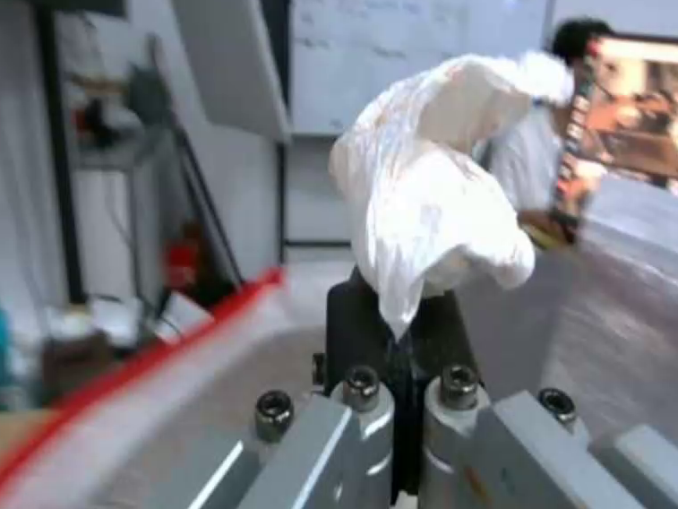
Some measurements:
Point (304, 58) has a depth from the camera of 2499 mm.
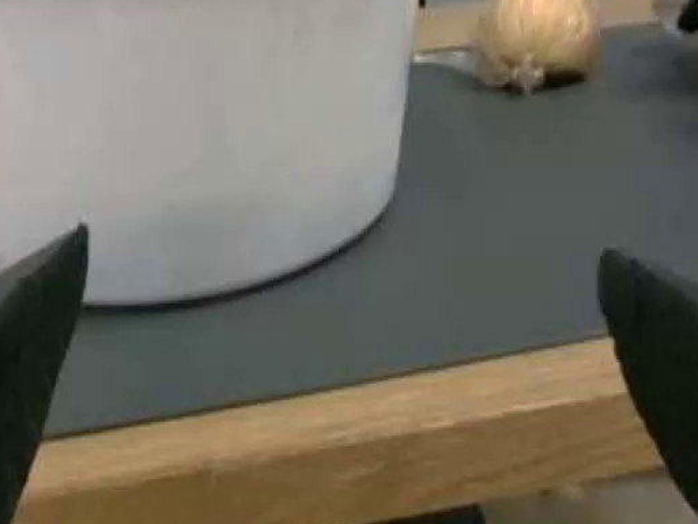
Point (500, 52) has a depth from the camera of 429 mm.
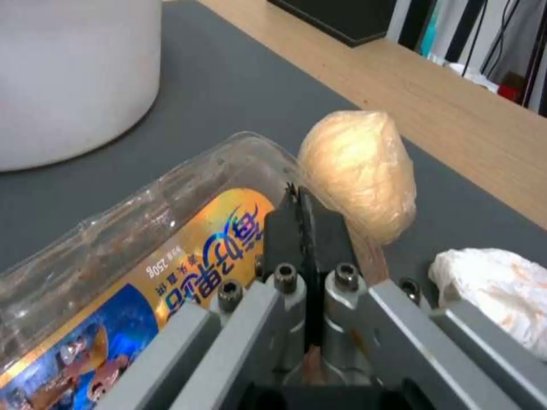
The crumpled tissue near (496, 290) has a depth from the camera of 148 mm.
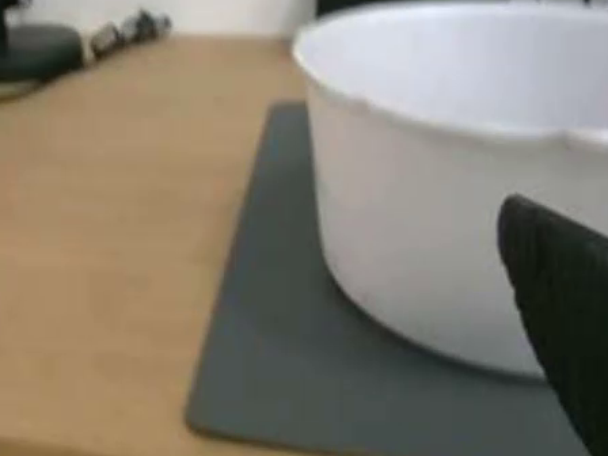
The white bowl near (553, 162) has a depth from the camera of 263 mm.
